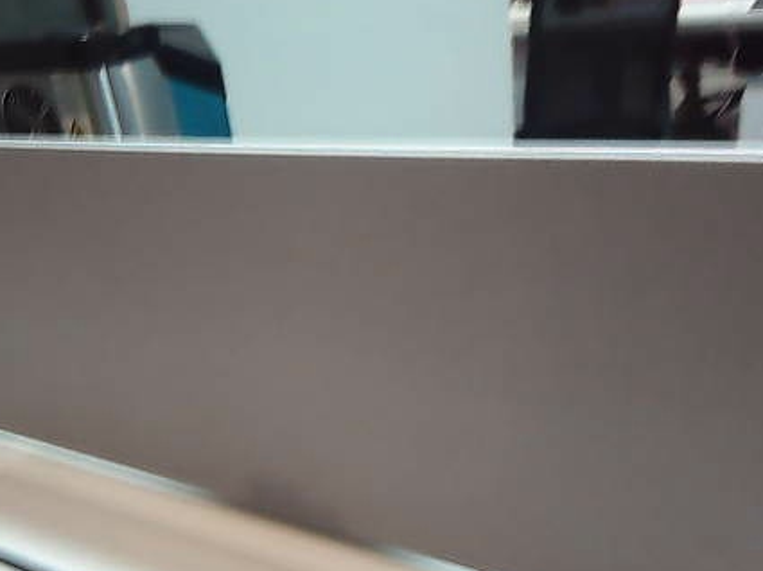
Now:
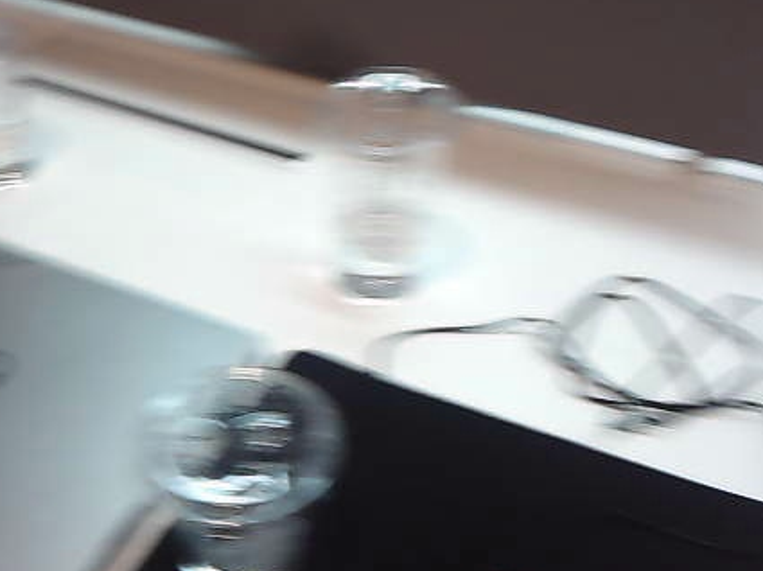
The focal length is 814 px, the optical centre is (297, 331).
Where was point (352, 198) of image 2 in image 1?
out of view
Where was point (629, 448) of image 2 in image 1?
out of view
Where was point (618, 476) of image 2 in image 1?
out of view
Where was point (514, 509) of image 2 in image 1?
out of view
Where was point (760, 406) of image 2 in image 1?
out of view
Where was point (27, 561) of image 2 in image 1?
out of view
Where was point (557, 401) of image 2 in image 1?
out of view
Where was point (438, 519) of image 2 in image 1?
out of view
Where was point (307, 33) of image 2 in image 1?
[263, 483]
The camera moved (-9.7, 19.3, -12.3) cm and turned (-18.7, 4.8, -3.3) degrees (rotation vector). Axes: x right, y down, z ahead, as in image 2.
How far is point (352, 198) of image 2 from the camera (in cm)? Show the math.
Match in image 1: out of view, so can't triangulate
Estimated depth ≈ 53.3 cm
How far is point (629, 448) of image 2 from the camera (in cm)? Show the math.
Match in image 1: out of view, so can't triangulate
Estimated depth ≈ 51.2 cm
